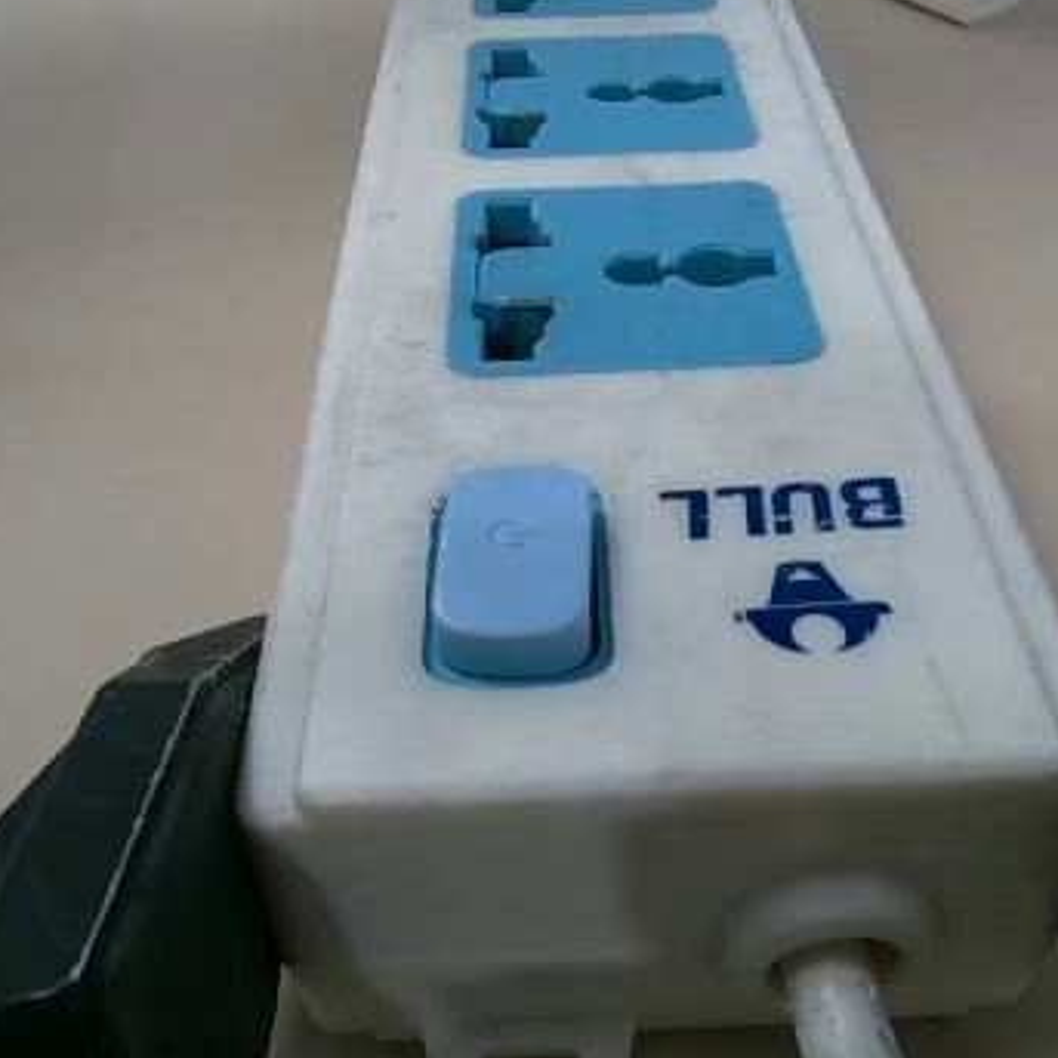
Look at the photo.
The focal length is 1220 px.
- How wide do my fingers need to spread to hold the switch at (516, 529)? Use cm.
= 1.0
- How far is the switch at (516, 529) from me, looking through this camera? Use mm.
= 82
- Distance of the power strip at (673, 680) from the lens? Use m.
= 0.077
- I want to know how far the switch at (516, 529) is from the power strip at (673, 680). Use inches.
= 0.6
